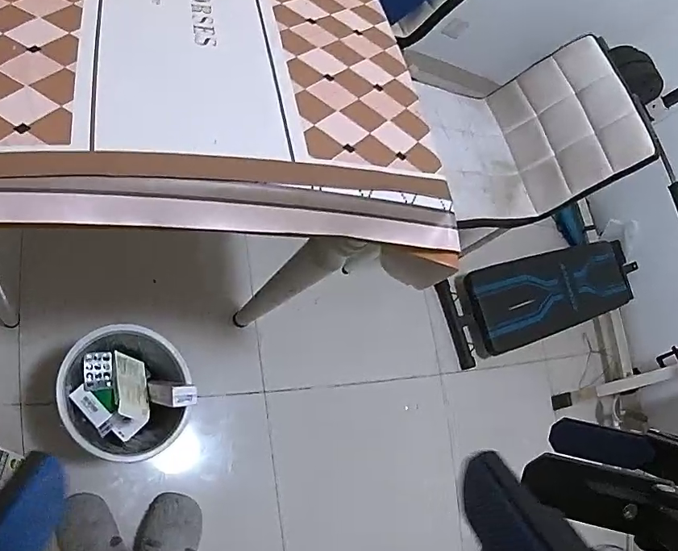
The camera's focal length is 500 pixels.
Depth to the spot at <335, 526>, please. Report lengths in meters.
1.159
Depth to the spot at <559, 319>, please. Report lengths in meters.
1.645
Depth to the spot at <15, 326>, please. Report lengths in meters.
0.928
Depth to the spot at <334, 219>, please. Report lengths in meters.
0.572
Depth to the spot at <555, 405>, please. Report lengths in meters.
1.751
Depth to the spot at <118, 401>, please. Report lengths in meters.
0.785
